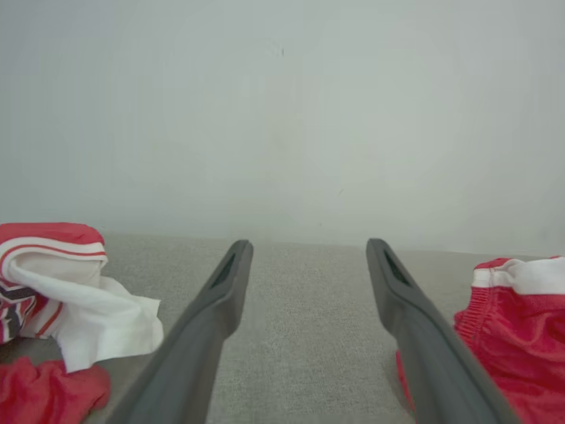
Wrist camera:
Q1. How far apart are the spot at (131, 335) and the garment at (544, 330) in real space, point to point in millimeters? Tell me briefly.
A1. Straight line: 264 mm.

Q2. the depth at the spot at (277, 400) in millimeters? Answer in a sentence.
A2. The spot at (277, 400) sits about 194 mm away.

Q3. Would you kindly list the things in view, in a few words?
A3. Crumpled cloth items, two gripper fingers, a flat surface, a plain wall

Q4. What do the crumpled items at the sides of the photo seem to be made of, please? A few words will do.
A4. Soft fabric

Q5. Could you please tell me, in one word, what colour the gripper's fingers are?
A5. Grey

